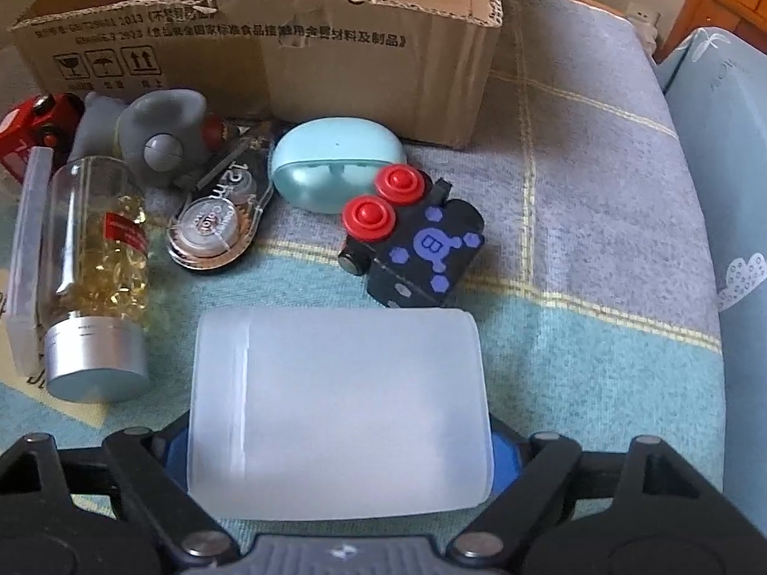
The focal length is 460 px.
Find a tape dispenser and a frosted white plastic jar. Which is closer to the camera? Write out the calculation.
Tape dispenser: at (217, 224), depth ≈ 18.7 cm
Frosted white plastic jar: at (337, 411), depth ≈ 10.8 cm
Compare the depths: 10.8 < 18.7
Closer to the camera: frosted white plastic jar
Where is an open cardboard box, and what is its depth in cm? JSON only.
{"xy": [266, 45], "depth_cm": 17.5}
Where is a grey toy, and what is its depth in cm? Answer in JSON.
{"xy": [161, 138], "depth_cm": 17.2}
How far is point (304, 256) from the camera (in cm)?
19.3
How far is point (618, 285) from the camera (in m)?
0.187
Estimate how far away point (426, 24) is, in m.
0.153
